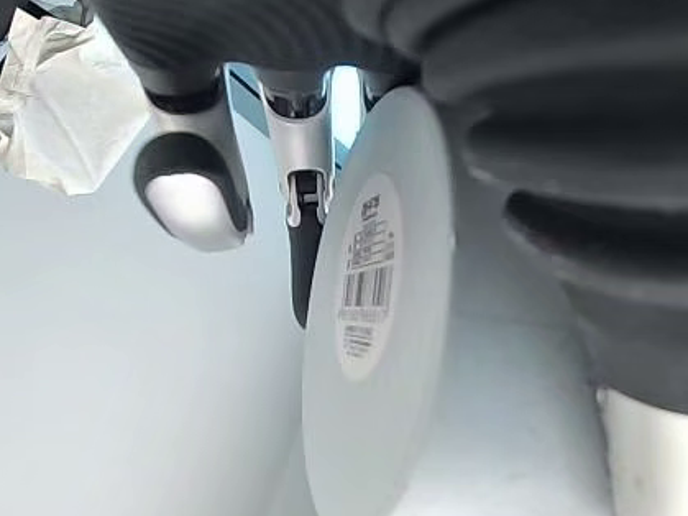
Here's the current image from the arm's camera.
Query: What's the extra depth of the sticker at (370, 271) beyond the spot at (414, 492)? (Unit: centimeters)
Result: 2.2 cm
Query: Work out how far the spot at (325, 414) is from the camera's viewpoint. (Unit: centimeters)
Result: 10.9 cm
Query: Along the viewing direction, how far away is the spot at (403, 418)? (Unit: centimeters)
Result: 7.4 cm
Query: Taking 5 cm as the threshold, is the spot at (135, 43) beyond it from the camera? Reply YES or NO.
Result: YES
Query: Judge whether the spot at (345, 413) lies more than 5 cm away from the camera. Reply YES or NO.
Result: YES
